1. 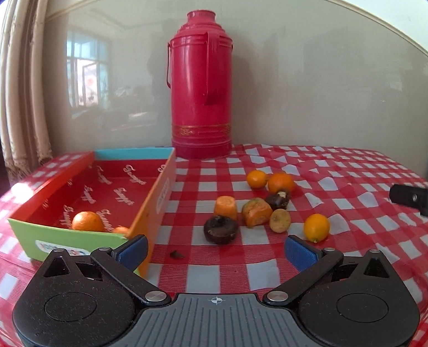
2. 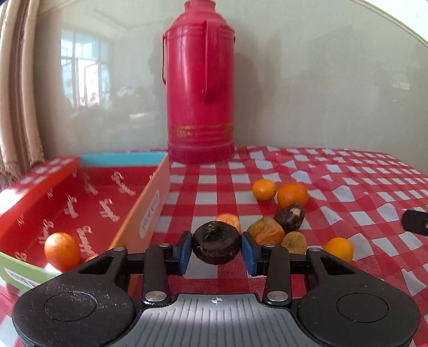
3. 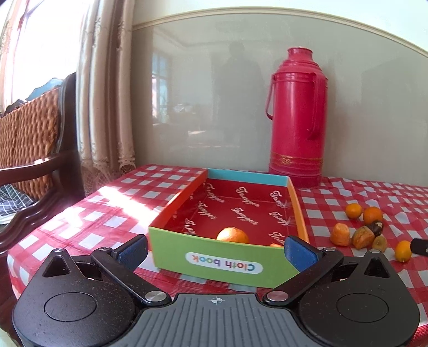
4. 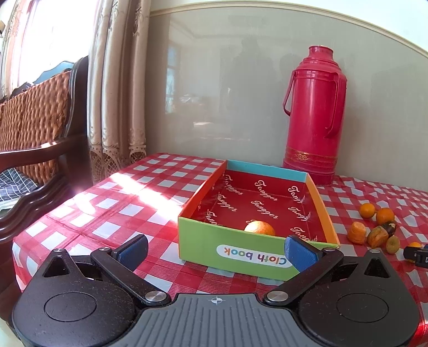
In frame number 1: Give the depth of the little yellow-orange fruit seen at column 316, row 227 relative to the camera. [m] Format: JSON {"estimate_m": 0.203}
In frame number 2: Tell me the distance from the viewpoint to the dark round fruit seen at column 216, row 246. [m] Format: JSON {"estimate_m": 0.122}
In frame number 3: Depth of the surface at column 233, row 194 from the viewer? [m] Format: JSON {"estimate_m": 0.422}
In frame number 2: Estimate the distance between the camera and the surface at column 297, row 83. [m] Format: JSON {"estimate_m": 0.504}
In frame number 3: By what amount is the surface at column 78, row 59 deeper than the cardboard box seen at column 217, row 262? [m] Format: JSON {"estimate_m": 0.359}
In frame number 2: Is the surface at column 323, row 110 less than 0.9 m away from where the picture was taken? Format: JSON {"estimate": true}
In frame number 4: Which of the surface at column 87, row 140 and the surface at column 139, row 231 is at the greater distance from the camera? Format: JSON {"estimate": "surface at column 87, row 140"}
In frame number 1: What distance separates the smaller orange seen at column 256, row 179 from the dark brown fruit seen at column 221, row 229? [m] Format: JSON {"estimate_m": 0.140}
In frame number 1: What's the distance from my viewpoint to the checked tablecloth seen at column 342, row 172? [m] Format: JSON {"estimate_m": 0.405}
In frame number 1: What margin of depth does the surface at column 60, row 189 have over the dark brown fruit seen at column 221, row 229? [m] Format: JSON {"estimate_m": 0.037}
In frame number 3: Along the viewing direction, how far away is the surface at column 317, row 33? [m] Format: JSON {"estimate_m": 0.491}
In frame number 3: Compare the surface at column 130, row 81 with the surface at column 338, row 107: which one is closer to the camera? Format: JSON {"estimate": "surface at column 338, row 107"}
